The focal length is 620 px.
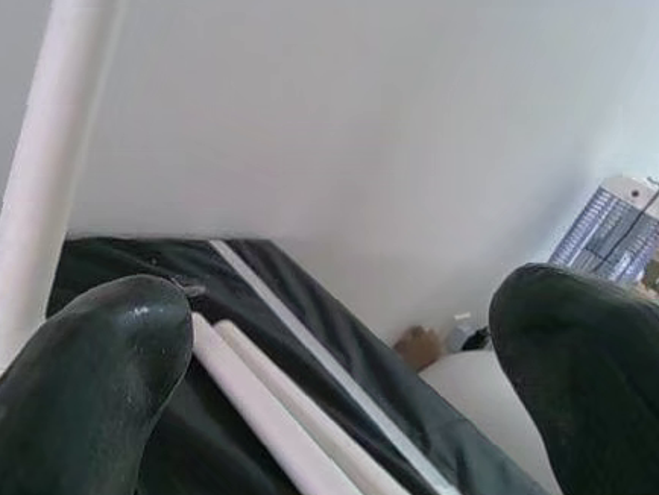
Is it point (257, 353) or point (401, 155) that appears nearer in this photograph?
point (257, 353)

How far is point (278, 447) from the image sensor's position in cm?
44.7

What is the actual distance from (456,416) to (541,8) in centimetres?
55.1

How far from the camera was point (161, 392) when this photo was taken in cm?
9.0

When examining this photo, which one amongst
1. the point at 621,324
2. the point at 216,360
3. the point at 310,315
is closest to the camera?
the point at 621,324

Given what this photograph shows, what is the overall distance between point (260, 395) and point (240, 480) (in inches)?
3.26

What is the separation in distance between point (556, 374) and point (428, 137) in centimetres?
78.8

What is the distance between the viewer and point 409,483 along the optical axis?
52.2 cm

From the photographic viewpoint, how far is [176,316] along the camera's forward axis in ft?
0.30

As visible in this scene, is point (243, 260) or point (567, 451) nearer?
point (567, 451)

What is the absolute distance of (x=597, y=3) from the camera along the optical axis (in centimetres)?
91.0

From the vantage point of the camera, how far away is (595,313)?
0.258 feet

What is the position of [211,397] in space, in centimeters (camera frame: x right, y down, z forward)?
(-9.5, 12.0, 48.8)

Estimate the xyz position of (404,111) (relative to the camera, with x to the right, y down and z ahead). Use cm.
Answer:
(9.4, -17.2, 79.8)

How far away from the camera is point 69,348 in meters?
0.07

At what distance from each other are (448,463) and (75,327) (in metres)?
0.57

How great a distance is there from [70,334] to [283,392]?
47.5cm

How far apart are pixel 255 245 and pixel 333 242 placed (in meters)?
0.11

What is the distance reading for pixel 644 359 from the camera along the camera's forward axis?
0.231ft

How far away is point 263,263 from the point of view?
78.9 cm

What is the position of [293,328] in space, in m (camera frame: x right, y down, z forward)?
(-0.040, 0.090, 0.680)

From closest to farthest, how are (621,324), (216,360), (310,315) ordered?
(621,324)
(216,360)
(310,315)

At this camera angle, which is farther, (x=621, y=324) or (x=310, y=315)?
(x=310, y=315)
